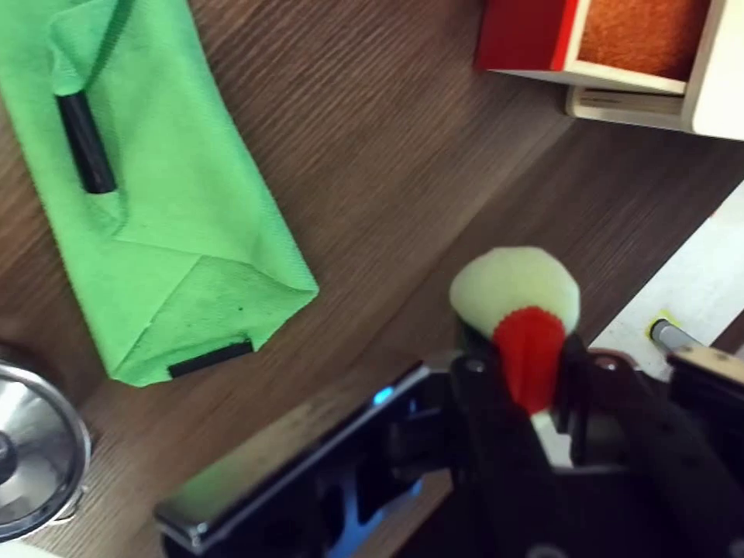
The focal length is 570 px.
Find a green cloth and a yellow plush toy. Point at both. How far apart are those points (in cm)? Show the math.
Green cloth: at (156, 210), depth ≈ 29.2 cm
Yellow plush toy: at (516, 284), depth ≈ 15.6 cm
Gap across the image ≈ 16.7 cm
Depth gap = 29.2 - 15.6 = 13.6 cm
Straight-line distance = √(gap across the image² + depth gap²) = √(16.7² + 13.6²) = 21.5 cm
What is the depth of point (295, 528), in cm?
8.5
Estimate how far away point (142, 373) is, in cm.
32.2
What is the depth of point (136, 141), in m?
0.276
